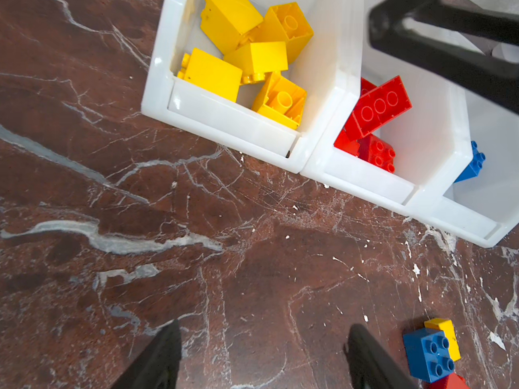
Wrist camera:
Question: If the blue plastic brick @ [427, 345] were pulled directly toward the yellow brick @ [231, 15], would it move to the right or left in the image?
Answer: Left

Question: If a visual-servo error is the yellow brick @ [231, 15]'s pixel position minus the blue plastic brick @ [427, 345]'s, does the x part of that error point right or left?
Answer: Left

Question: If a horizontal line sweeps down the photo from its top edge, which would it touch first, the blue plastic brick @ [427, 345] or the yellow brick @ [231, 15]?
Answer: The yellow brick

